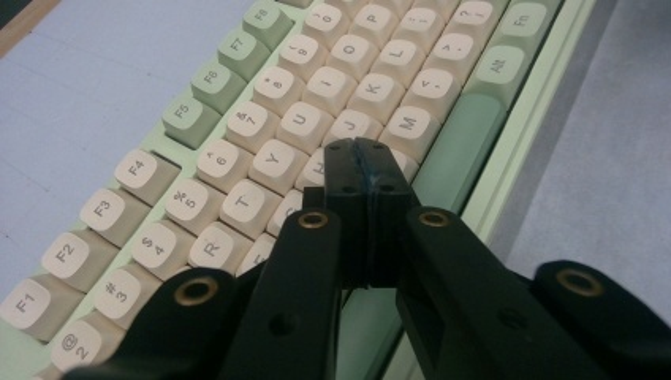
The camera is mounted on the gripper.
In this photo, of pixel (70,157) and pixel (233,81), the one closer to the camera is pixel (233,81).
The photo places pixel (497,30) at a depth of 134mm.
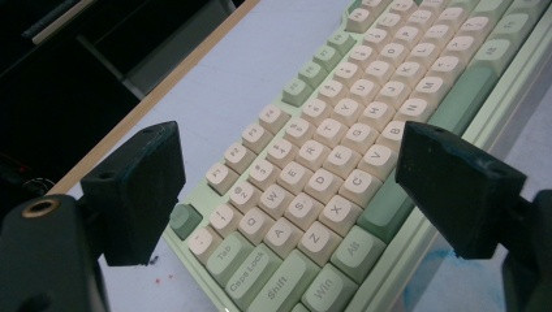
In this photo, of pixel (20,117) and pixel (112,269), the one closer to the camera is pixel (112,269).
The photo places pixel (350,272) at a depth of 130mm.
